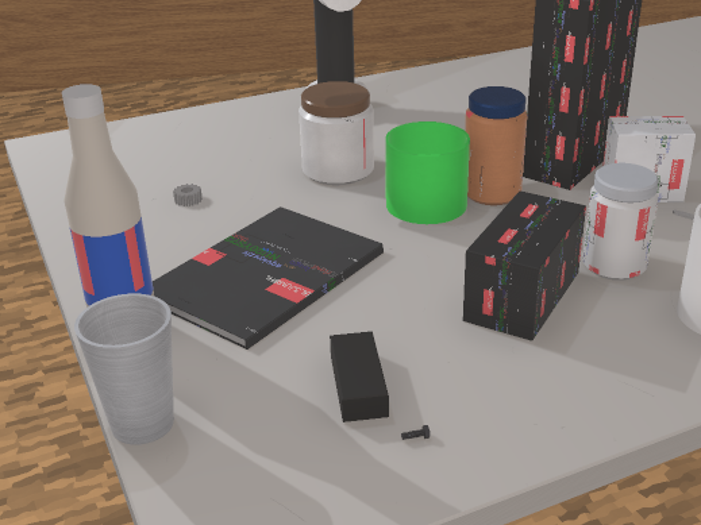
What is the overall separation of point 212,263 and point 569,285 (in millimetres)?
353

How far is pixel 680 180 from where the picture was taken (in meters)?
1.051

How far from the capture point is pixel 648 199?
0.887m

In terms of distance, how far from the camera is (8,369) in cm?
212.1

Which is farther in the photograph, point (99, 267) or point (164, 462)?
point (99, 267)

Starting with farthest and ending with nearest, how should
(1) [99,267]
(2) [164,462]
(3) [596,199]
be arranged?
(3) [596,199] > (1) [99,267] > (2) [164,462]

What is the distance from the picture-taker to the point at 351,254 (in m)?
0.967

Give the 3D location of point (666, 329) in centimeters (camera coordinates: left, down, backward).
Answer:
(-28.8, 6.1, -85.9)

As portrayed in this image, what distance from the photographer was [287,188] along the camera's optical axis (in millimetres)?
1120

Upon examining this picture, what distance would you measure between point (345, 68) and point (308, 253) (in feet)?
1.253

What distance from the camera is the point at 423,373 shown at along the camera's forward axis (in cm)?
81.6

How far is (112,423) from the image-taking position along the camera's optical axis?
0.744 metres

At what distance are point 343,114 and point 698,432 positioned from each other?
0.527 meters

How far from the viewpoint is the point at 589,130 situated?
1089 mm

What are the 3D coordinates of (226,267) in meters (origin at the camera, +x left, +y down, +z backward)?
(0.123, 0.005, -0.951)

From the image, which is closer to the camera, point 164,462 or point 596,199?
point 164,462

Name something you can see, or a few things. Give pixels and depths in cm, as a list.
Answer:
- cup (131,366): 70.1 cm
- box (523,265): 81.6 cm

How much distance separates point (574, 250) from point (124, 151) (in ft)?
1.977
